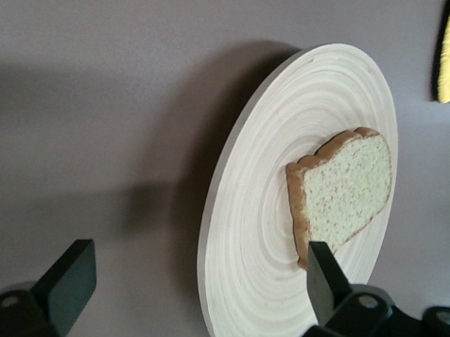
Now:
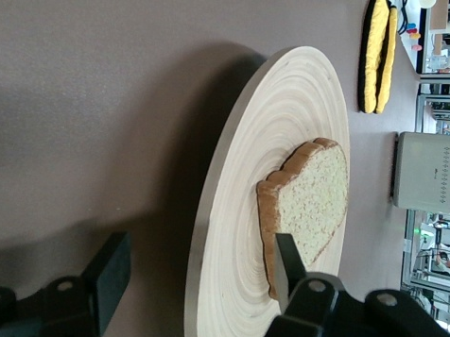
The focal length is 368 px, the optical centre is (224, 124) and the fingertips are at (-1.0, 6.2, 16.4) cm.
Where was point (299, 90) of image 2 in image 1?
[334, 82]
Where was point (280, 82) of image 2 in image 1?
[308, 76]
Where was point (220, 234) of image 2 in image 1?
[243, 203]
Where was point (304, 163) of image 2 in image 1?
[337, 150]
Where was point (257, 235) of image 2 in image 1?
[286, 211]
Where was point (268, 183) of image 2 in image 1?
[297, 165]
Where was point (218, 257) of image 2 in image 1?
[240, 221]
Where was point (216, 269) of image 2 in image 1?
[237, 230]
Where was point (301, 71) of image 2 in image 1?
[333, 65]
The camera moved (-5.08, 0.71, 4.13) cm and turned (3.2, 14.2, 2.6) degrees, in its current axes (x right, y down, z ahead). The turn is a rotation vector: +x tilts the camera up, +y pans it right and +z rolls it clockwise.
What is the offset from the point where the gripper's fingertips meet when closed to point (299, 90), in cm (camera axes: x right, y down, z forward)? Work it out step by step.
Same point in image 1: (334, 82)
Lens distortion: small
Corrected for the turn = (334, 82) rotated by (-3.2, -14.2, -2.6) degrees = (238, 101)
Parallax in x = 238 - 299 = -61 px
Pixels from centre = 238 - 224 = 14 px
Depth = (focal length · move right - pixels from centre · move ahead) / parallax = (368 · (-5.08) - 14 · 4.13) / (-61) = (-1869.44 - 57.82) / (-61) = -1927.26 / (-61) = 31.6 cm
Right of the camera = (x - centre x) · depth / focal length = (299 - 224) · 31.6 / 368 = 6.4 cm
Down from the camera = (y - centre y) · depth / focal length = (90 - 124) · 31.6 / 368 = -2.9 cm
From the fingertips = (right, down, depth) - fingertips = (6.4, -2.9, 31.6) - (-1.0, 6.2, 16.4) = (7.4, -9.1, 15.2) cm
Is that point where the fingertips would close? no
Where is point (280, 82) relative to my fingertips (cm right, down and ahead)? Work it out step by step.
Same point in image 1: (308, 76)
Lens distortion: small
Corrected for the turn = (308, 76) rotated by (-3.2, -14.2, -2.6) degrees = (213, 96)
Parallax in x = 213 - 280 = -67 px
Pixels from centre = 213 - 224 = -11 px
Depth = (focal length · move right - pixels from centre · move ahead) / parallax = (368 · (-5.08) - (-11) · 4.13) / (-67) = (-1869.44 - (-45.43)) / (-67) = -1824.01 / (-67) = 27.2 cm
Right of the camera = (x - centre x) · depth / focal length = (280 - 224) · 27.2 / 368 = 4.1 cm
Down from the camera = (y - centre y) · depth / focal length = (82 - 124) · 27.2 / 368 = -3.1 cm
From the fingertips = (right, down, depth) - fingertips = (4.1, -3.1, 27.2) - (-1.0, 6.2, 16.4) = (5.1, -9.3, 10.8) cm
Is that point where the fingertips would close? no
